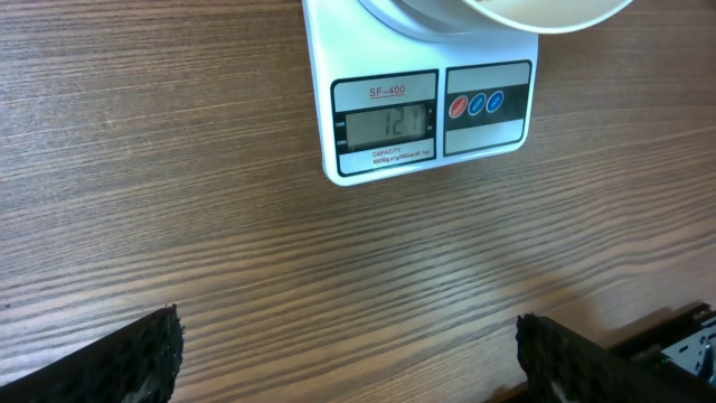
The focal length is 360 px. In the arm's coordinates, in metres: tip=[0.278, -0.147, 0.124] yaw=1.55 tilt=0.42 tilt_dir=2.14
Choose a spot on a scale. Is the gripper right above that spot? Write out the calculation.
Scale: at (423, 80)
Where the gripper would land: (276, 208)
Offset right in the image ≈ 0.084 m
Offset up in the image ≈ 0.076 m
Image right, in the arm's axes = (cos(yaw), sin(yaw)) = (cos(1.55), sin(1.55)) = (0.021, 1.000)
Image up, in the arm's axes = (-sin(yaw), cos(yaw)) = (-1.000, 0.021)
Move = offset right × image right + offset up × image up = 0.084 × (0.021, 1.000) + 0.076 × (-1.000, 0.021) = (-0.074, 0.086) m
Target = tip + move = (0.278, -0.147) + (-0.074, 0.086) = (0.204, -0.061) m
Distance to move = √((-0.074)² + 0.086²) = 0.113 m
Lined up (within 0.02 m)? 0.113 ≥ 0.02, so no
